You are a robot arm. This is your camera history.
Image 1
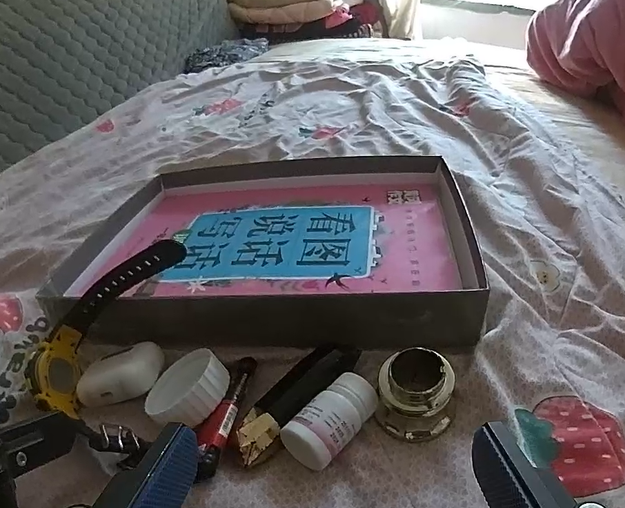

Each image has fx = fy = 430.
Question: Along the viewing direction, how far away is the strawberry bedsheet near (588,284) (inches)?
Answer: 11 inches.

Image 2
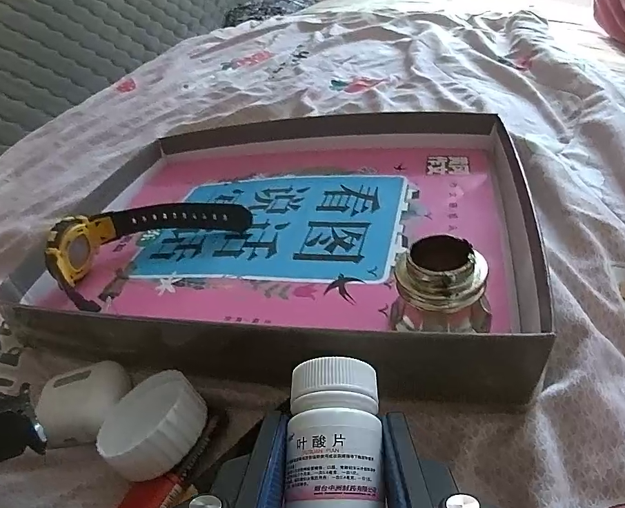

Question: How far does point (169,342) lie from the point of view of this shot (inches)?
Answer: 7 inches.

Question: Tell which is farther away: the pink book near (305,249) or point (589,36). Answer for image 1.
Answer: Point (589,36).

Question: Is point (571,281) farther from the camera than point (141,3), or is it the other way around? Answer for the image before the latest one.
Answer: Point (141,3).

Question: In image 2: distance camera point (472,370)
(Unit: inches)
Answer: 5 inches.

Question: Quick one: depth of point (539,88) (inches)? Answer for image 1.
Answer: 34 inches.

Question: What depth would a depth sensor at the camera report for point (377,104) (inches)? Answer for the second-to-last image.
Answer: 26 inches.

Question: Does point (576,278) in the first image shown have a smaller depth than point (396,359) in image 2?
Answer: No.

